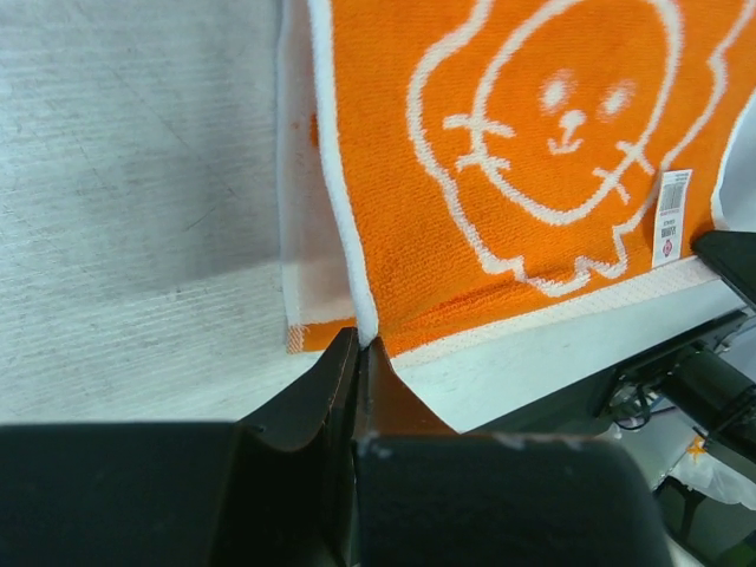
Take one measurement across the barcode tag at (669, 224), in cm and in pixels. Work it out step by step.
Real span ≈ 5.0 cm
Edge pixels: (664, 264), (676, 171)
Apparent span = √((676 − 664)² + (264 − 171)²) = 94 px
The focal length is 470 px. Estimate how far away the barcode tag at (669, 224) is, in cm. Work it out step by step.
Depth = focal length × real span / apparent span = 470 × 5.0 / 94 = 25.0 cm
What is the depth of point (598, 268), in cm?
23.3
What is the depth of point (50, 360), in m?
0.150
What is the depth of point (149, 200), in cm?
13.6
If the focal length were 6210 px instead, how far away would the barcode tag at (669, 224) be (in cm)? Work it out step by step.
Depth = focal length × real span / apparent span = 6210 × 5.0 / 94 = 330.3 cm
